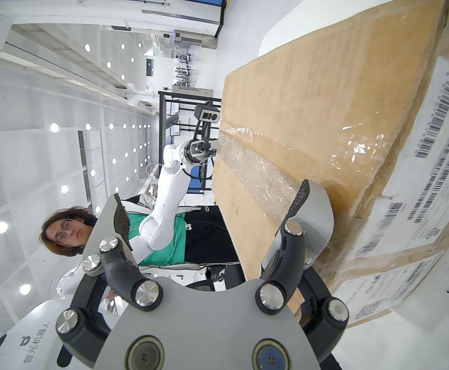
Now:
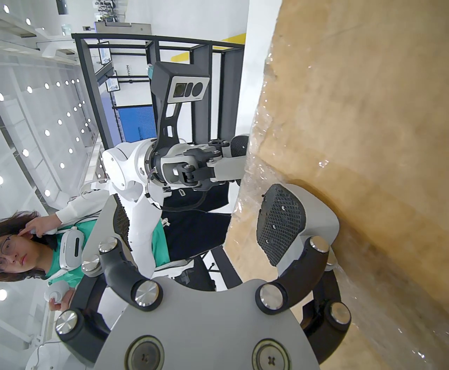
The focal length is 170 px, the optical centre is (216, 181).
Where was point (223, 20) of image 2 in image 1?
hidden
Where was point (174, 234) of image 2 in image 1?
[193, 239]
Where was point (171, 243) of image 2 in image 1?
[188, 245]
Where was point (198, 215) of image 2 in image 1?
[215, 229]
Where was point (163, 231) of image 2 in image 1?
[185, 233]
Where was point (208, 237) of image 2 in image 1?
[220, 249]
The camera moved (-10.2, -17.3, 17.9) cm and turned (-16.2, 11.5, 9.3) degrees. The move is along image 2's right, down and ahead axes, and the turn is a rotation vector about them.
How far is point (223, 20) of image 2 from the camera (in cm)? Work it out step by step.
In image 1: hidden, so can't triangulate
Depth ≈ 142.2 cm
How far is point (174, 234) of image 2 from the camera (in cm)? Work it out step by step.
In image 1: (193, 239)
Lens distortion: small
Corrected for the turn = (193, 239) rotated by (16.2, -11.5, -9.3) degrees = (165, 196)
Disparity in y = 196 - 234 = -38 px
Pixels from centre = 196 - 181 = 15 px
Depth = (focal length * move down - pixels from centre * move ahead) / disparity = (170 * (-17.3) - 15 * 17.9) / (-38) = (-2941 - 268.5) / (-38) = -3209.5 / (-38) = 84.5 cm
